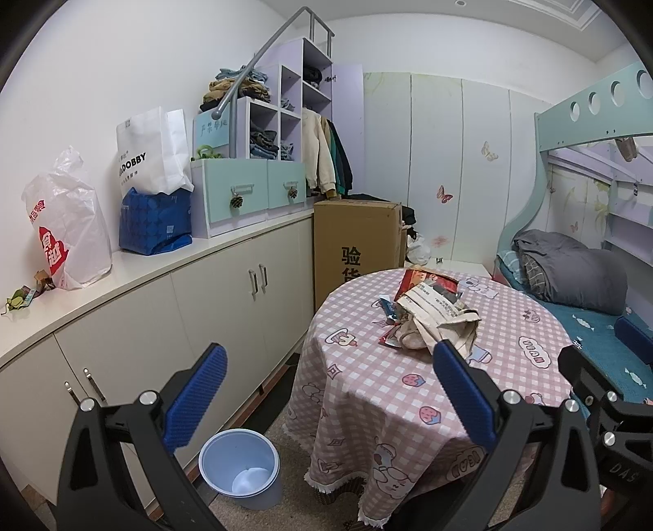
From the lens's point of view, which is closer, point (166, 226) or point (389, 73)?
point (166, 226)

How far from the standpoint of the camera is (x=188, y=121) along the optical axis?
0.942 meters

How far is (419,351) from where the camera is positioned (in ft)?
1.235

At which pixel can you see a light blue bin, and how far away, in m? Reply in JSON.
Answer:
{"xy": [241, 468], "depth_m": 0.674}

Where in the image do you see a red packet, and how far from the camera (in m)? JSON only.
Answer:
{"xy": [425, 282], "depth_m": 0.416}

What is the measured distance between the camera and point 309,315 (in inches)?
59.81

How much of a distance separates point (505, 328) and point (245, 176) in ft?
3.359

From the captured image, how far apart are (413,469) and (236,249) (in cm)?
81.9

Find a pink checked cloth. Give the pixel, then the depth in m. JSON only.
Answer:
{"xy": [408, 392], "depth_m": 0.295}

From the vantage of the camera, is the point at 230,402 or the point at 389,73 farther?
the point at 389,73

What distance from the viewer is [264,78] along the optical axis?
100.2 centimetres

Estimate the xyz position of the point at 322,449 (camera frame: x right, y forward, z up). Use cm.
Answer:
(-1.1, 37.1, -31.3)

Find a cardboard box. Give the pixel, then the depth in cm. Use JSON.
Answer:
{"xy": [355, 241], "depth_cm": 130.3}

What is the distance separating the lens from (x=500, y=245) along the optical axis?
1596 millimetres

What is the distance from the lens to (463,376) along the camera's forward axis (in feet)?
0.264

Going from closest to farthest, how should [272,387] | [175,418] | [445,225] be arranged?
[175,418]
[272,387]
[445,225]

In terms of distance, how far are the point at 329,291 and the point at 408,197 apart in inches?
37.74

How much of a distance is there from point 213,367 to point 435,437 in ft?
0.883

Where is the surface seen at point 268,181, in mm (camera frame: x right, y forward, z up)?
(-280, 1100, 429)

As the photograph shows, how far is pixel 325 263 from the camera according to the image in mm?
1406

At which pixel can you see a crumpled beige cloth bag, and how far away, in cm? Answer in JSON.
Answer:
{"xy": [437, 323], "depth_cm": 35.7}

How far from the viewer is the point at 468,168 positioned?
153.1cm
